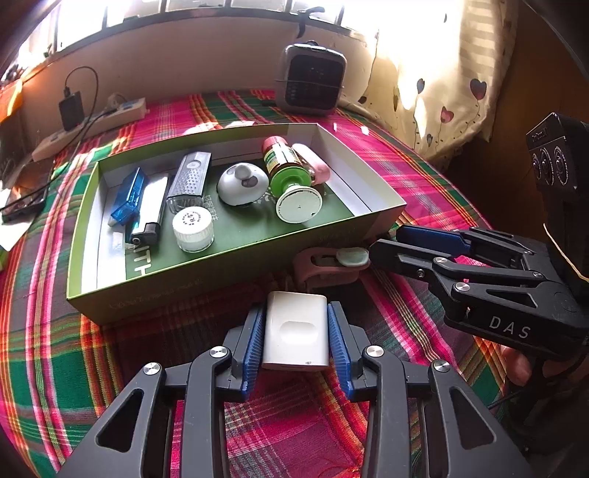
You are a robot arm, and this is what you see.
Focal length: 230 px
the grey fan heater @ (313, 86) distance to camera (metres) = 0.313
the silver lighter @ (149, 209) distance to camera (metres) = 0.146
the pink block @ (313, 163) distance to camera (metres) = 0.197
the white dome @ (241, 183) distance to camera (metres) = 0.169
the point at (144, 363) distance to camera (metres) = 0.095
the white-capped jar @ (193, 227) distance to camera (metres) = 0.132
